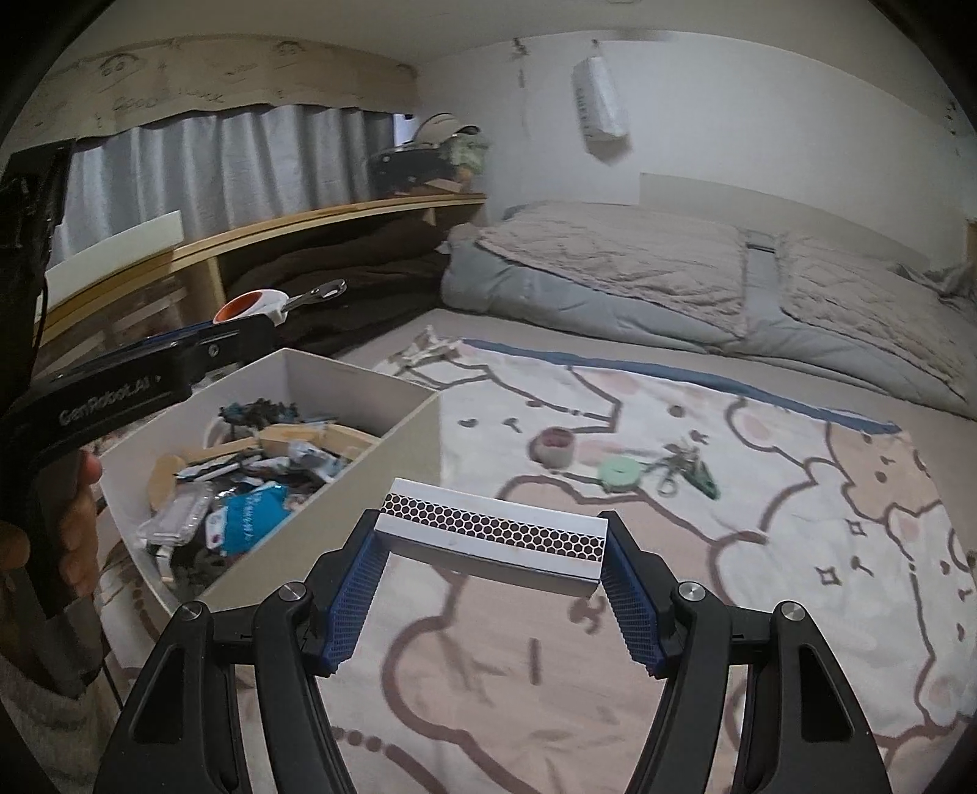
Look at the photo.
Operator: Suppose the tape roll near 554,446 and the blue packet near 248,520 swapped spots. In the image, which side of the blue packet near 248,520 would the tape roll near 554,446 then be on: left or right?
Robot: left
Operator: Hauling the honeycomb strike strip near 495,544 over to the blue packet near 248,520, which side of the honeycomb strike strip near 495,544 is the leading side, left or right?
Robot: left
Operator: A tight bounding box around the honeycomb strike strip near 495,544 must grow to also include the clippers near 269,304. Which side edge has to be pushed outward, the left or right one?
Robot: left
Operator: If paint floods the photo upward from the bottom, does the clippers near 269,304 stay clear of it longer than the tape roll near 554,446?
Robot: yes
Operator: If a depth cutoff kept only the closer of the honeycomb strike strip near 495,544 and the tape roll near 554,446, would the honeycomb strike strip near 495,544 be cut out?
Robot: no
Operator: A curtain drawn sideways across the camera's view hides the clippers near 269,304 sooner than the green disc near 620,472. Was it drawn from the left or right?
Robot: left
